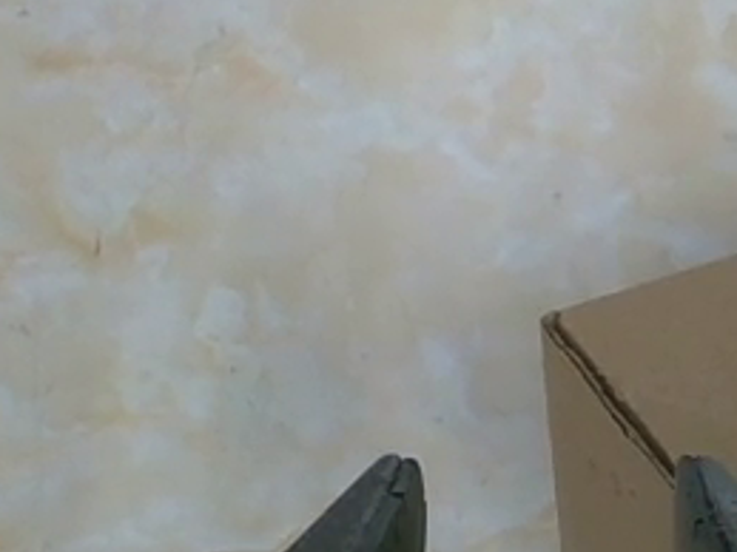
**Could you estimate how far the point at (488, 21) is from the camera?**
39.9 centimeters.

**Do you think the point at (132, 348) or the point at (667, 317) is closer to the camera?**
The point at (667, 317).

**does the point at (718, 283) exceed 51 centimeters in distance from the camera**
No.

**How far into the scene is the point at (624, 294), counting from the camera?**
22.5 centimeters.

**distance from camera to the point at (149, 456)?**
35.1 centimeters.

**Find the depth of the point at (351, 61).**
39.1 centimeters.

**Please determine how far apart the point at (149, 456) and the point at (351, 61) are.**
13.6 centimeters.

